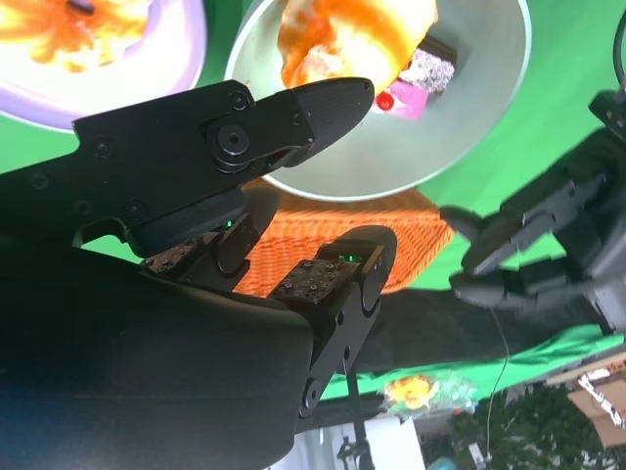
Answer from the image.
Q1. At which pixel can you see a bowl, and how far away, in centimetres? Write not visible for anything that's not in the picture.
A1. (x=469, y=109), 30.1 centimetres

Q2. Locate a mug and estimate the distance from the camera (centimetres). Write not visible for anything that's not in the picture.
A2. not visible

